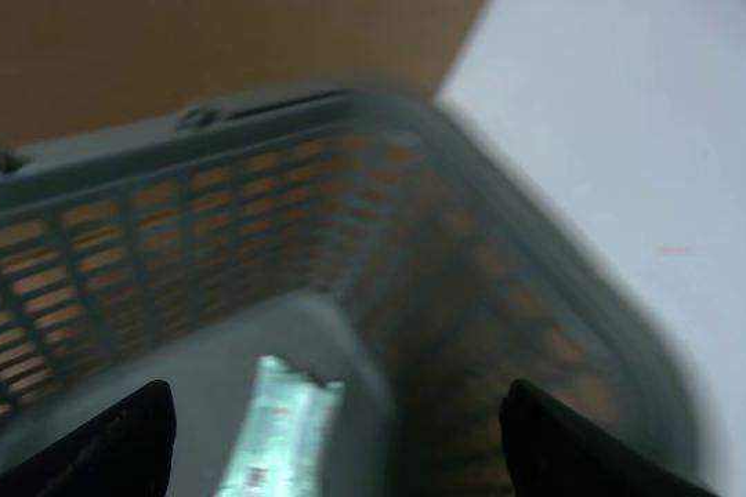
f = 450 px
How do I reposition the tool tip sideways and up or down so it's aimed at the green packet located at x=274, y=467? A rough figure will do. Left: 2 in / down: 10 in
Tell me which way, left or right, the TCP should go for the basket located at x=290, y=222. Left
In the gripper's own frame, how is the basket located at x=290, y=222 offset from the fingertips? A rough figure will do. Left: 1 in / down: 3 in / forward: 11 in
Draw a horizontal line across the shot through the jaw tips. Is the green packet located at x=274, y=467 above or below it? Below
